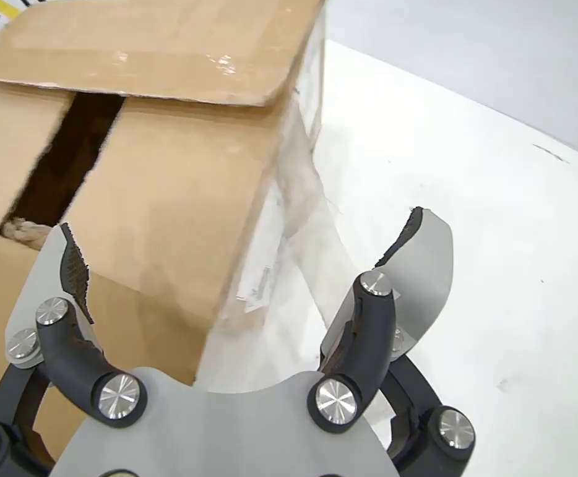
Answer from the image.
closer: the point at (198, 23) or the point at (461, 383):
The point at (198, 23)
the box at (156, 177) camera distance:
168 mm
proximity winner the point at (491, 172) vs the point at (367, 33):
The point at (491, 172)
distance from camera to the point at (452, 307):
288 mm
